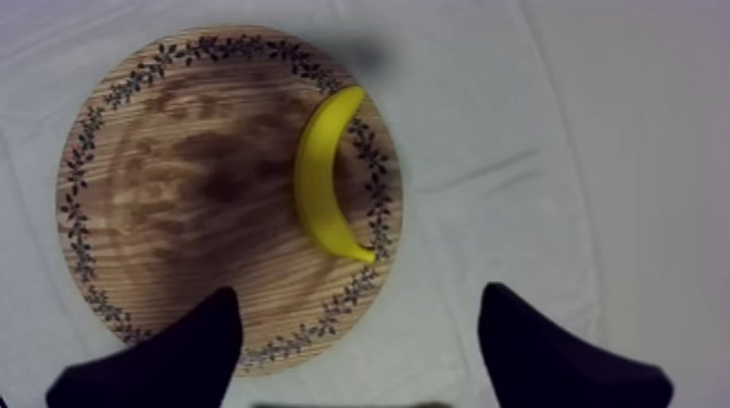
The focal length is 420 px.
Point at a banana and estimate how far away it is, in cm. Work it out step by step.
Position in the image: (324, 179)
Endpoints: (325, 100), (337, 256)
Size in pixels = √((337 − 325)² + (256 − 100)²) = 156 px
True size ≈ 12.7 cm
Distance from the camera = focal length × true size / size in pixels = 420 × 12.7 / 156 = 34.2 cm
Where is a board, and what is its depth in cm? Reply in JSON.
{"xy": [185, 185], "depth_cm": 32.7}
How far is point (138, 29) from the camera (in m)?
0.303
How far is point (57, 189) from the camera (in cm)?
28.5
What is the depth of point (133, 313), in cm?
31.1
